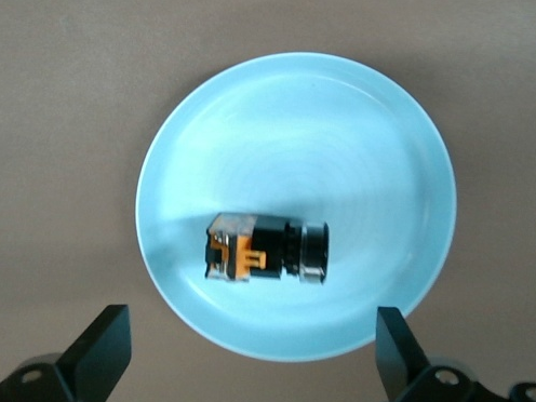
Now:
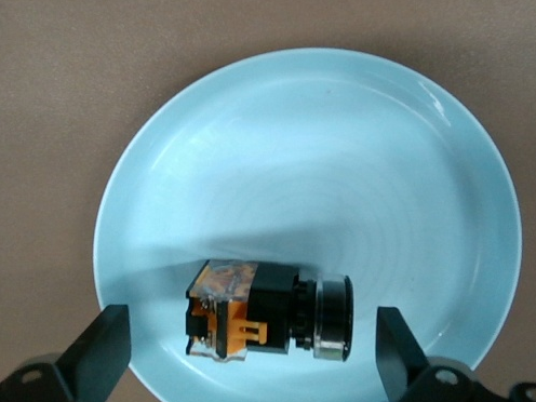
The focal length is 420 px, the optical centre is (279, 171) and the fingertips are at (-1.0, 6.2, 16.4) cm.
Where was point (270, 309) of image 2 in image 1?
[268, 245]
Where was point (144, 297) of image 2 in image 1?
[172, 241]
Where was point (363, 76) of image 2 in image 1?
[339, 74]
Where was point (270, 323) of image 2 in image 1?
[268, 253]
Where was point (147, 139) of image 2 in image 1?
[177, 119]
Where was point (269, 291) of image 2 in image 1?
[267, 231]
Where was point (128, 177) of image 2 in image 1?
[161, 148]
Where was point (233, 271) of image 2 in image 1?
[240, 219]
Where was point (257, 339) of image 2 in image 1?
[258, 265]
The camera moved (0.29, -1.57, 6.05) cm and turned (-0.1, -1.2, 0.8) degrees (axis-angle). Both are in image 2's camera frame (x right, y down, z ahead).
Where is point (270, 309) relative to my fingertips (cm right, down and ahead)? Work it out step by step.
In image 1: (268, 245)
Lens distortion: small
With the camera's turn undone = (268, 245) rotated by (0.1, 1.2, -0.8) degrees = (278, 244)
Disparity in y = 244 − 309 = -65 px
Pixels from centre = 244 − 171 = 73 px
Depth = (focal length × move down − pixels from centre × move ahead) ÷ disparity = (420 × (-1.57) − 73 × 6.05) ÷ (-65) = (-659.4 − 441.65) ÷ (-65) = -1101.05 ÷ (-65) = 16.9 cm
Right of the camera = (x − centre x) × depth ÷ focal length = (270 − 279) × 16.9 ÷ 420 = -0.4 cm
Down from the camera = (y − centre y) × depth ÷ focal length = (309 − 171) × 16.9 ÷ 420 = 5.6 cm
From the fingertips = (right, down, depth) − fingertips = (-0.4, 5.6, 16.9) − (-1.0, 6.2, 16.4) = (0.6, -0.6, 0.5) cm
Between the fingers? maybe
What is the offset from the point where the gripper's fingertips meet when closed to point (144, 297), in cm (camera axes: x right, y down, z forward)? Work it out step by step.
In image 1: (172, 241)
Lens distortion: small
With the camera's turn undone = (172, 241) rotated by (0.1, 1.2, -0.8) degrees = (182, 241)
Disparity in y = 241 − 297 = -56 px
Pixels from centre = 241 − 171 = 70 px
Depth = (focal length × move down − pixels from centre × move ahead) ÷ disparity = (420 × (-1.57) − 70 × 6.05) ÷ (-56) = (-659.4 − 423.5) ÷ (-56) = -1082.9 ÷ (-56) = 19.3 cm
Right of the camera = (x − centre x) × depth ÷ focal length = (144 − 279) × 19.3 ÷ 420 = -6.2 cm
Down from the camera = (y − centre y) × depth ÷ focal length = (297 − 171) × 19.3 ÷ 420 = 5.8 cm
From the fingertips = (right, down, depth) − fingertips = (-6.2, 5.8, 19.3) − (-1.0, 6.2, 16.4) = (-5.2, -0.4, 2.9) cm
Between the fingers? no
